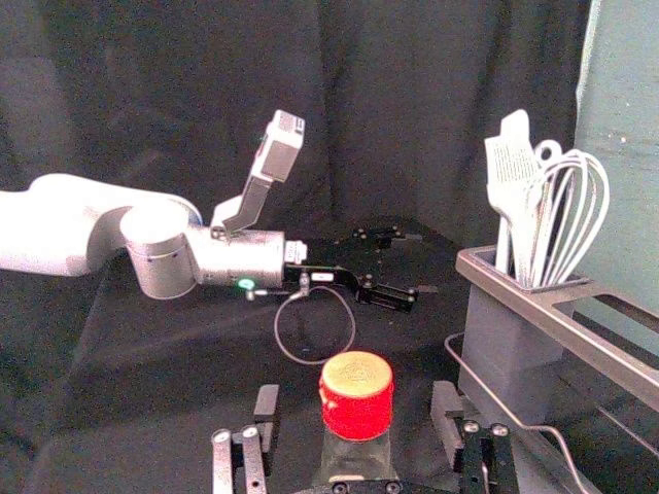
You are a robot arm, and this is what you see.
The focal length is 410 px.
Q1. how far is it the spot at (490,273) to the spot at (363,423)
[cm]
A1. approx. 15.7 centimeters

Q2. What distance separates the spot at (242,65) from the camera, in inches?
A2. approx. 27.6 inches

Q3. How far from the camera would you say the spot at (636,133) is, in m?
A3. approx. 0.699 meters

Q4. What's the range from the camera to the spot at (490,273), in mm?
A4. approx. 270 millimeters

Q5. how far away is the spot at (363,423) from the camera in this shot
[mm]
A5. approx. 154 millimeters

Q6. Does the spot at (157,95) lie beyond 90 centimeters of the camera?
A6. no

